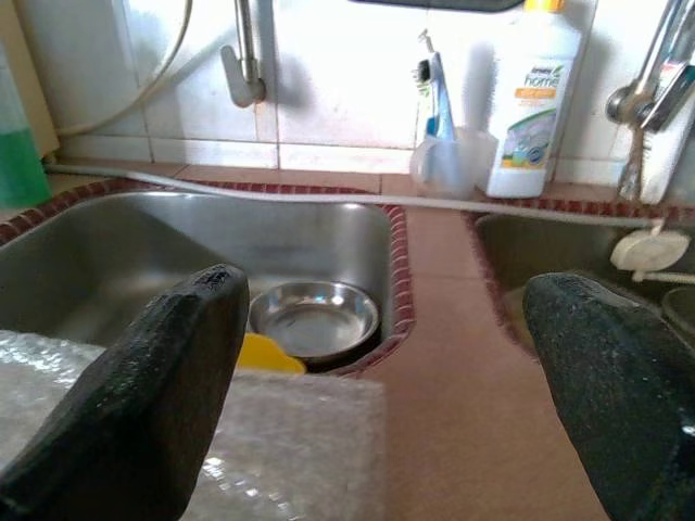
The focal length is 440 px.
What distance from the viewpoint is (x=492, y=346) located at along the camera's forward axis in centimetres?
31.0

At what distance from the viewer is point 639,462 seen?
0.209ft

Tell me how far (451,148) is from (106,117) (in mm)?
484

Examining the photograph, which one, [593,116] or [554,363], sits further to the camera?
[593,116]

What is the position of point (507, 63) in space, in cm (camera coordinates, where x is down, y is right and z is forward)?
(-21.6, 18.6, 49.5)

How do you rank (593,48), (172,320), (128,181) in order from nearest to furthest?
1. (172,320)
2. (593,48)
3. (128,181)

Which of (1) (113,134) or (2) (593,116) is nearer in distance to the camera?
(2) (593,116)

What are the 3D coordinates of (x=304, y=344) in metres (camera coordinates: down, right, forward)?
(0.112, -0.049, 0.538)

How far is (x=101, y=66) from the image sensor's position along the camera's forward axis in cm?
59.8

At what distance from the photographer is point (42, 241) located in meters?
0.496

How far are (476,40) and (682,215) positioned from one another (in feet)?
1.088

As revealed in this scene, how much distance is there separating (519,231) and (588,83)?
210mm

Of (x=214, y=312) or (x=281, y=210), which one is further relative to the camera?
(x=281, y=210)

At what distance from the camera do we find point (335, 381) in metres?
0.257

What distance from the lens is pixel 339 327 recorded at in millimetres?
561

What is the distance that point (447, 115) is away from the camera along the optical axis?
48.6 centimetres

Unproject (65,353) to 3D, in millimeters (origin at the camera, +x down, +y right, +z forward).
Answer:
(60, -166, 260)

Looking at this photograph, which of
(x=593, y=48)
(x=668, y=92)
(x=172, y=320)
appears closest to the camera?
(x=172, y=320)

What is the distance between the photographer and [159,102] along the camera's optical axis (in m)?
0.613

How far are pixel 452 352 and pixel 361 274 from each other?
0.275 m

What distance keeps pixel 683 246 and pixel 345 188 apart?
1.382 feet

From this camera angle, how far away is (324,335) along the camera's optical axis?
552mm

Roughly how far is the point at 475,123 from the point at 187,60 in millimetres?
392
